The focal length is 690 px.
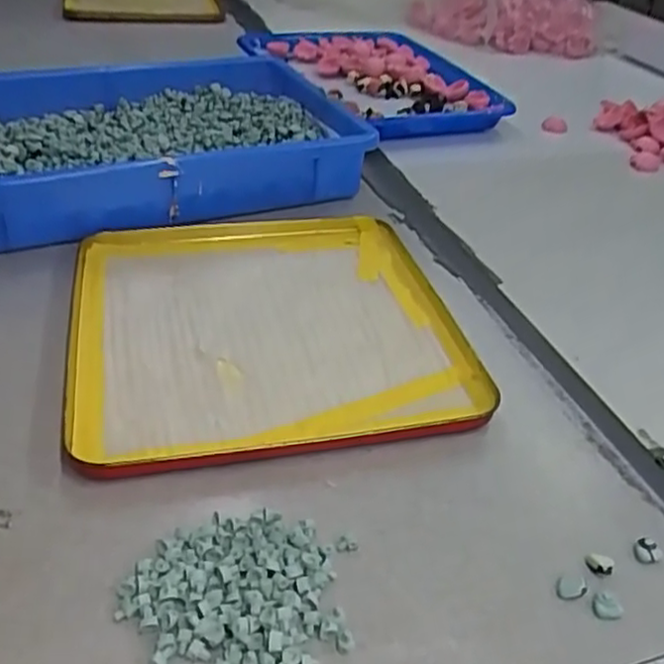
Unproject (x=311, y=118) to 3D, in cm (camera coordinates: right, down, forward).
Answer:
(-2.0, -20.6, 66.3)

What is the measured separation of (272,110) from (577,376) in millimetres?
414

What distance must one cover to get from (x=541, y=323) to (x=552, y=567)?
0.198 metres

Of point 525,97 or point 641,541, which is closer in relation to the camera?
point 641,541

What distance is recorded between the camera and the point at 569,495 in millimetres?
356

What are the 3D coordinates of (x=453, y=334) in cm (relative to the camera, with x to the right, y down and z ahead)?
(8.0, 0.2, 45.3)

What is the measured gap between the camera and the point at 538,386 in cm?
42.8

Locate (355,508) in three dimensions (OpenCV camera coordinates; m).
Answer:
(0.011, 0.087, 0.338)

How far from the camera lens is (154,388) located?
0.408m

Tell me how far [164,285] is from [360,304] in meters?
0.143

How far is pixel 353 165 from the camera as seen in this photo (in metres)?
0.585

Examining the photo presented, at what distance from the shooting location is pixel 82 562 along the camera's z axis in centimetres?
30.8

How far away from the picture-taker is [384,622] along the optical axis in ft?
0.960

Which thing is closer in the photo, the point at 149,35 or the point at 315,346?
the point at 315,346

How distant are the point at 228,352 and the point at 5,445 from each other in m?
0.136

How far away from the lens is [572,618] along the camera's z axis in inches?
11.89

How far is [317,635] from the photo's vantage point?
0.285 metres

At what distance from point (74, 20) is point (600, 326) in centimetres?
107.8

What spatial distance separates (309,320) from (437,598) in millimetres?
208

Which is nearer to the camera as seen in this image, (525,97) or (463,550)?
(463,550)

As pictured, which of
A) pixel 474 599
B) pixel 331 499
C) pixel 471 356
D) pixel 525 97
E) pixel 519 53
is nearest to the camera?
pixel 474 599

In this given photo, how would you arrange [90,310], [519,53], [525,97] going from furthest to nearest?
[525,97] → [519,53] → [90,310]

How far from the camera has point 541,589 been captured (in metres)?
0.311
